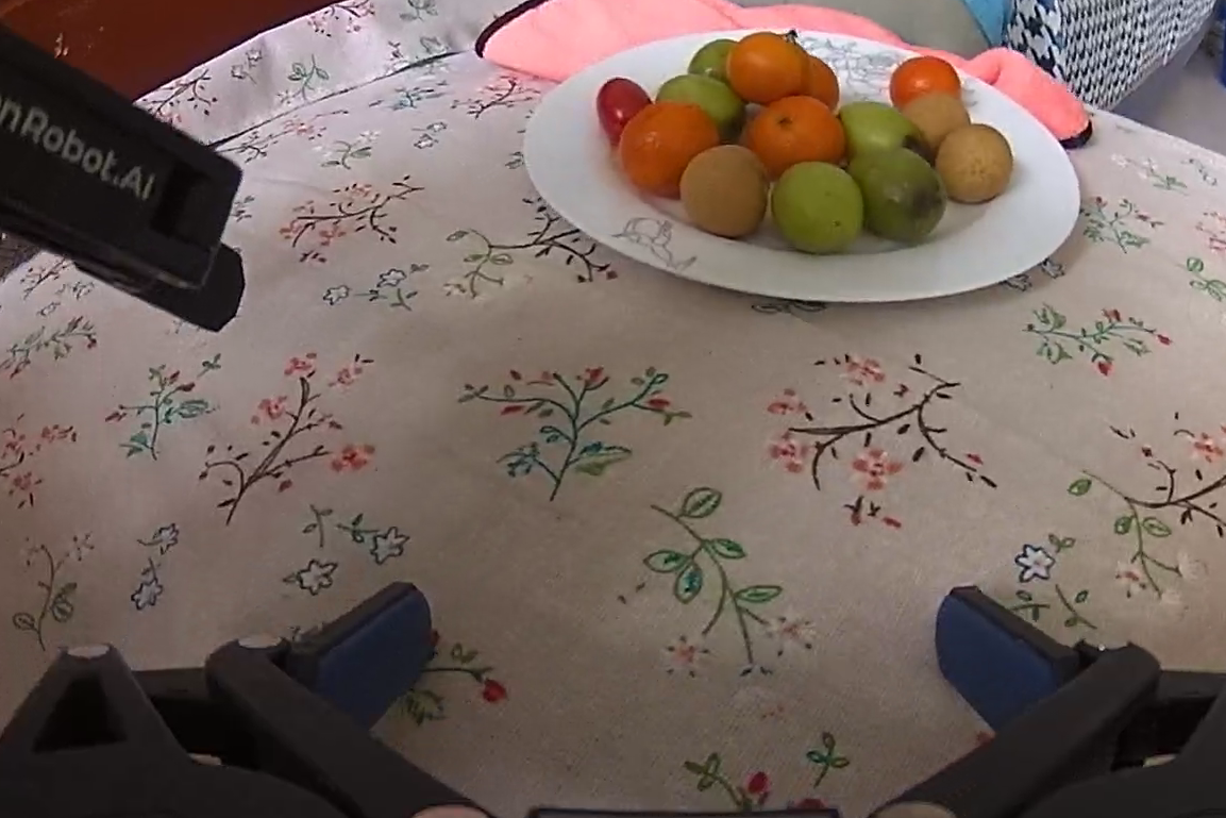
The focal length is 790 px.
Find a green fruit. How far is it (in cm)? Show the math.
Location: (819, 203)
Edges: (771, 207), (863, 207)
Apparent size = 863 - 771 = 92 px
Real size ~ 2.7 cm
Distance from the camera = focal length * real size / apparent size = 790 * 2.7 / 92 = 23.2 cm
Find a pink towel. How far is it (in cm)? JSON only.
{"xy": [588, 21], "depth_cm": 36.2}
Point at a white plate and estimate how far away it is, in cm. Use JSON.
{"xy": [996, 241], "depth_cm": 23.6}
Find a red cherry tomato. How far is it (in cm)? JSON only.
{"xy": [624, 98], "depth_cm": 27.9}
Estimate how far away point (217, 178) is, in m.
0.10
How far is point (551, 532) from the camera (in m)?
0.17
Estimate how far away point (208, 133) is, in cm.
33.6
